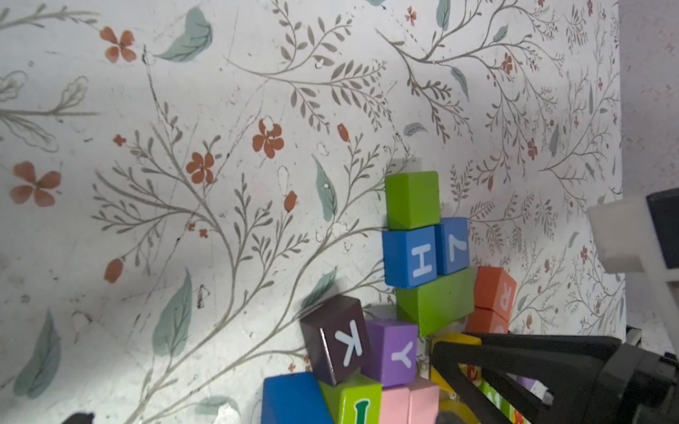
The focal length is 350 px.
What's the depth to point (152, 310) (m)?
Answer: Maybe 0.127 m.
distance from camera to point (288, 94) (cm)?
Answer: About 17.6 cm.
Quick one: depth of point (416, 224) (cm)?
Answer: It's roughly 21.7 cm from the lens.
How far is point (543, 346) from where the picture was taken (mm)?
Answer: Close to 215 mm.
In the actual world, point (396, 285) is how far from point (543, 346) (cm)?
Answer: Close to 8.5 cm.
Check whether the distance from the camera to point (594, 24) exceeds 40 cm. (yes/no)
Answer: yes
